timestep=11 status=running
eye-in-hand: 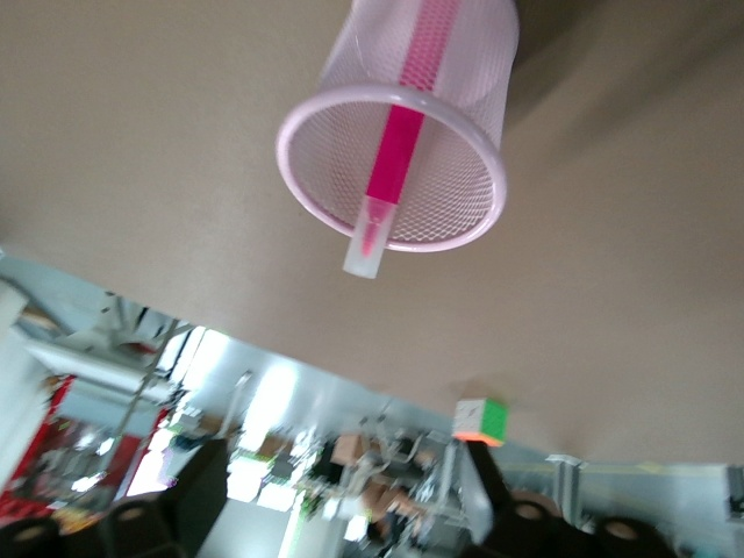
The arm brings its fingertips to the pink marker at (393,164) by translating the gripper 2 cm right, 11 cm up and 3 cm forward.
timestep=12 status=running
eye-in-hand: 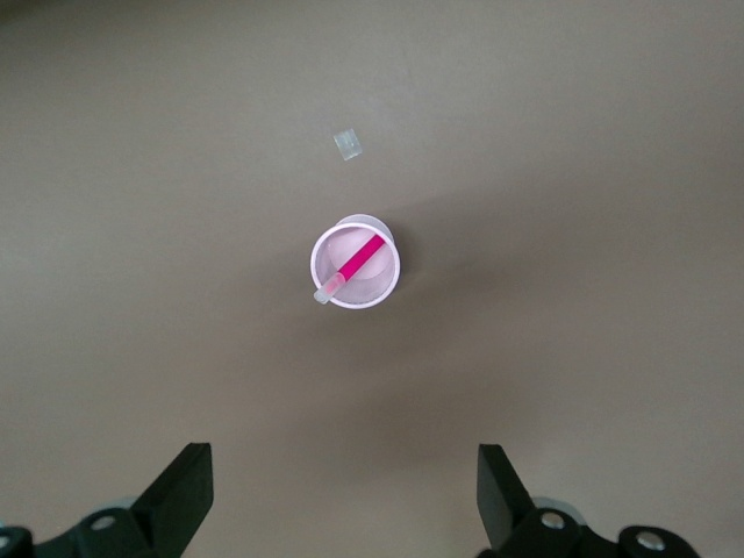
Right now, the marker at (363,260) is 33 cm from the gripper tips.
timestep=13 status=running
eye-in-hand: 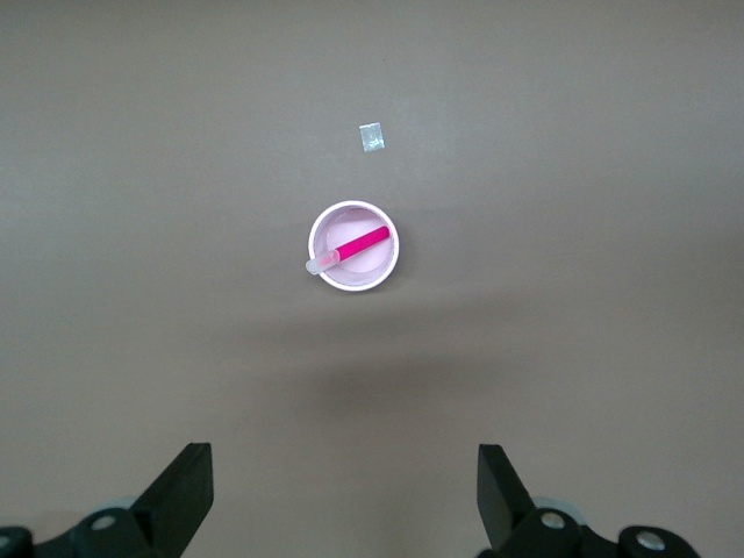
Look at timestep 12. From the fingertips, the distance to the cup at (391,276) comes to 31 cm.
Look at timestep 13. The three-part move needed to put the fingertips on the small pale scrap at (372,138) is 1 cm right, 20 cm up and 37 cm forward.
